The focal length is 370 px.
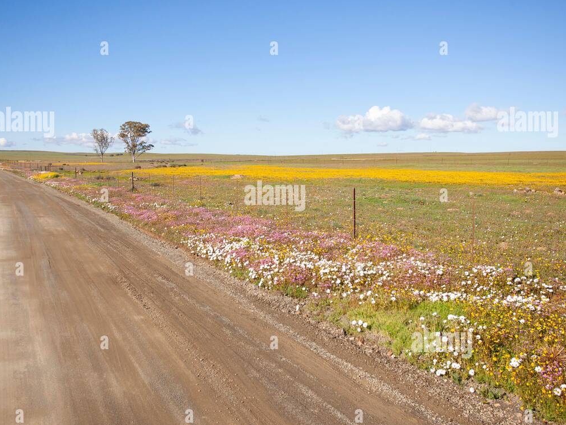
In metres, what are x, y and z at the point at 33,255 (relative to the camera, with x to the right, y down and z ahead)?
(-9.07, 1.56, 13.36)

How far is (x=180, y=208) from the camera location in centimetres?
2317

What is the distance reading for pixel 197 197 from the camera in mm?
30893

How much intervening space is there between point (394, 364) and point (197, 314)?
4.51m

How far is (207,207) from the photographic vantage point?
24132mm

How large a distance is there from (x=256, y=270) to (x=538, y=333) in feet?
23.3

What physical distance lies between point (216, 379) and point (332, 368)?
2031 mm

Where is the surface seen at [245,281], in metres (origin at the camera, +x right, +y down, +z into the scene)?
(-1.15, 2.08, 11.19)

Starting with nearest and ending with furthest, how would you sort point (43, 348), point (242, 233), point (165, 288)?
point (43, 348) → point (165, 288) → point (242, 233)

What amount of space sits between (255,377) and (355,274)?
17.8 ft

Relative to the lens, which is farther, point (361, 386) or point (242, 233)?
point (242, 233)

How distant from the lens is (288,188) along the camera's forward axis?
39.7 metres

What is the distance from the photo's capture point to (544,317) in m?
7.90

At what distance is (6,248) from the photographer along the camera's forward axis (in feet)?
46.9

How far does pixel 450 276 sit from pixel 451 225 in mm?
9526

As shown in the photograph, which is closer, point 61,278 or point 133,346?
point 133,346

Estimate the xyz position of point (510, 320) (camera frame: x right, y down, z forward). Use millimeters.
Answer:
(4649, 2212, 7706)

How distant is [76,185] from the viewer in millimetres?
41521

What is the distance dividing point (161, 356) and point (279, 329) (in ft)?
8.30

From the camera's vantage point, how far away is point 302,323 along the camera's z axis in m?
8.49

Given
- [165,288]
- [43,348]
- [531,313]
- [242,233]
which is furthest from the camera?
[242,233]

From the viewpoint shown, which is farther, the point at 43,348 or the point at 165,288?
the point at 165,288

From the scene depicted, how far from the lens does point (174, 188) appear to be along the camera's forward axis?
1527 inches
